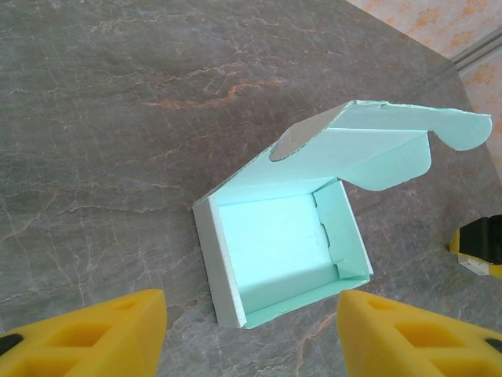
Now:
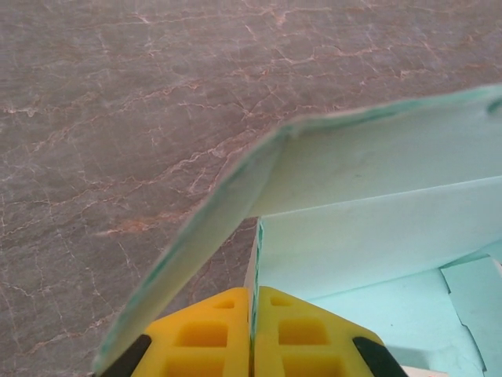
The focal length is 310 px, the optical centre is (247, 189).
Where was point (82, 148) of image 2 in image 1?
[127, 41]
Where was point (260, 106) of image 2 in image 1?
[246, 47]
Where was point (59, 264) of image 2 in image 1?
[123, 117]
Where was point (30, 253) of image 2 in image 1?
[101, 105]
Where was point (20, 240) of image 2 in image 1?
[92, 95]
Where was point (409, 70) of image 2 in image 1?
[332, 52]
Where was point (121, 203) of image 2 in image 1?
[160, 87]
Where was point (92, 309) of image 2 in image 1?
[150, 149]
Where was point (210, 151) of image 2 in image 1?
[216, 69]
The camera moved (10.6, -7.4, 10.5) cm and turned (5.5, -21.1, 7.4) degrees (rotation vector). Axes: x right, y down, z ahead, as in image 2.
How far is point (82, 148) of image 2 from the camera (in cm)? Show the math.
Same point in image 1: (127, 41)
Lens distortion: small
Corrected for the turn = (127, 41) rotated by (-5.5, 21.1, -7.4) degrees = (235, 93)
Shift in x = 235 - 82 = 153 px
Pixels from centre = 235 - 247 = -12 px
Depth = (focal length · move right - pixels from centre · move ahead) / shift = (310 · 10.6 - (-12) · 10.5) / 153 = (3286 - (-126)) / 153 = 3412 / 153 = 22.3 cm
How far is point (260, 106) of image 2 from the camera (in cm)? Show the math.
Same point in image 1: (246, 47)
Lens distortion: small
Corrected for the turn = (246, 47) rotated by (-5.5, 21.1, -7.4) degrees = (345, 69)
Shift in x = 345 - 260 = 85 px
Pixels from centre = 345 - 247 = 98 px
Depth = (focal length · move right - pixels from centre · move ahead) / shift = (310 · 10.6 - 98 · 10.5) / 85 = (3286 - 1029) / 85 = 2257 / 85 = 26.6 cm
